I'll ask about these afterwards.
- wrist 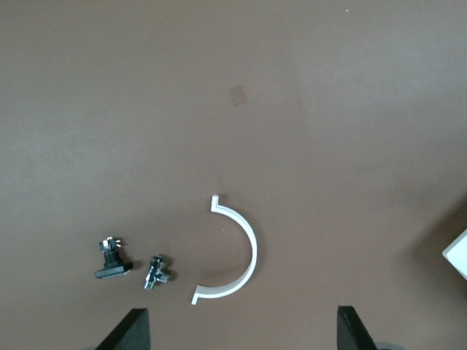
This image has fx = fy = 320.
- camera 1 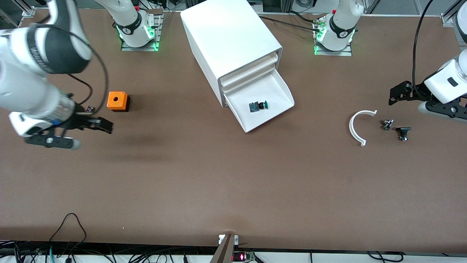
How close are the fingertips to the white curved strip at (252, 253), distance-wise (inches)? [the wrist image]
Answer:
15.1 inches
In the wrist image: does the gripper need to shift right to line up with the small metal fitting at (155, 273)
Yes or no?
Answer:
no
